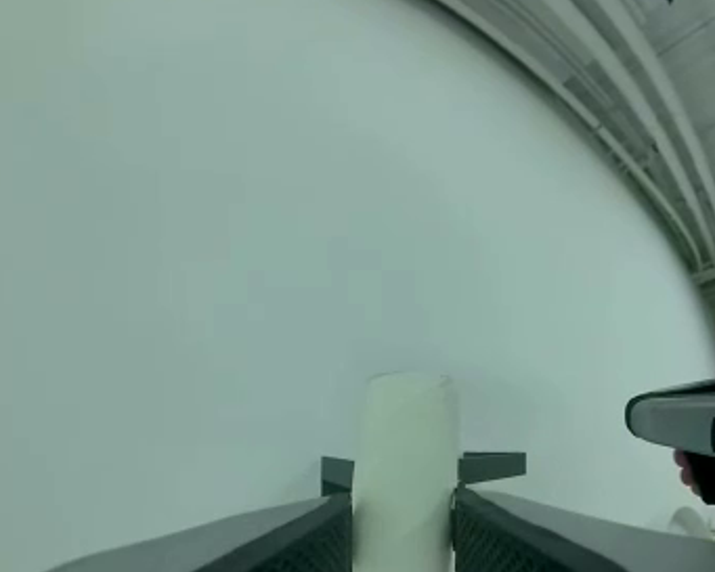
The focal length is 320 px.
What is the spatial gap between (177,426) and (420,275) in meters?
0.321

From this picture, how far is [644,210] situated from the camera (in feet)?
5.241

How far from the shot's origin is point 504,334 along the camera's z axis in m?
0.437

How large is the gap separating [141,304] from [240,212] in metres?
0.138

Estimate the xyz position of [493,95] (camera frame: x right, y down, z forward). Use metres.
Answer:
(0.412, -0.616, 0.893)

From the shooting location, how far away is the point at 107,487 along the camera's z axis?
180mm

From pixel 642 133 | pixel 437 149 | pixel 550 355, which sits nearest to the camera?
pixel 550 355

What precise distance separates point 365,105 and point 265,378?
1.576 ft

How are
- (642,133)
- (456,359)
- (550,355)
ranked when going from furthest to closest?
1. (642,133)
2. (550,355)
3. (456,359)

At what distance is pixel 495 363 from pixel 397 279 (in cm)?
18.4

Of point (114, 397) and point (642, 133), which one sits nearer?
point (114, 397)

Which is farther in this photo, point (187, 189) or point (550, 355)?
point (550, 355)

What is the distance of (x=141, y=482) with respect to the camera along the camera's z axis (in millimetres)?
192

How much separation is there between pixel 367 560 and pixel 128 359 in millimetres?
241

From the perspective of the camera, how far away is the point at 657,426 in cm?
11.4

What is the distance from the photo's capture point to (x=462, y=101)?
2.440 ft

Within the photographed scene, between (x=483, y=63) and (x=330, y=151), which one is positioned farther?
(x=483, y=63)

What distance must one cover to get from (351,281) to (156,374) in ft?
0.706

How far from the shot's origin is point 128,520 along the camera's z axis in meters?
0.175

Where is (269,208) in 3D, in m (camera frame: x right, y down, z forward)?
(-0.098, -0.088, 0.352)

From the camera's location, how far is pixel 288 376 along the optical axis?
28.2 centimetres

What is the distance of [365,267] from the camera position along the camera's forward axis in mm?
375

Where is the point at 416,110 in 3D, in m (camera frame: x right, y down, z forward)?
(0.111, -0.357, 0.604)
